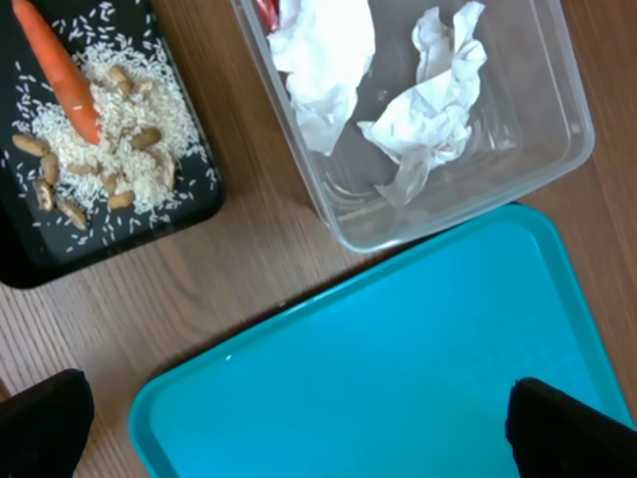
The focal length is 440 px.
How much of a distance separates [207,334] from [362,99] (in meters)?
0.239

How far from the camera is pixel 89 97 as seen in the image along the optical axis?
0.319 metres

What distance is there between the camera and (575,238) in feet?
1.360

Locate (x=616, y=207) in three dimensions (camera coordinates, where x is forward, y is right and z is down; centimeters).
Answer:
(41.7, 27.7, -3.0)

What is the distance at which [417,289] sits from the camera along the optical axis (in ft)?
1.305

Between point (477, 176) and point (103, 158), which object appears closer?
point (103, 158)

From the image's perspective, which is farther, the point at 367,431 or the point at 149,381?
the point at 367,431

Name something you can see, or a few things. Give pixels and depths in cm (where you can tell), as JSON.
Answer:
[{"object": "clear tub", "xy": [543, 158]}, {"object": "carrot", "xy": [57, 70], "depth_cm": 31.4}]

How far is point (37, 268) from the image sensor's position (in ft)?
1.144

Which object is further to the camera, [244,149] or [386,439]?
[386,439]

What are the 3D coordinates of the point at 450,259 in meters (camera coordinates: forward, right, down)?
(0.398, 0.118, 0.019)

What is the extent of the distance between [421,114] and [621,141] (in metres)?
0.211

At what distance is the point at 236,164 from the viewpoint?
1.197ft

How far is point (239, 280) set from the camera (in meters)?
0.376

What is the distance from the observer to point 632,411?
445 millimetres

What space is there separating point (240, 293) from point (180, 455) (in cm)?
15.7

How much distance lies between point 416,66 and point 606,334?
1.029 ft

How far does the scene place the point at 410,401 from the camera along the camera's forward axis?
1.343 ft
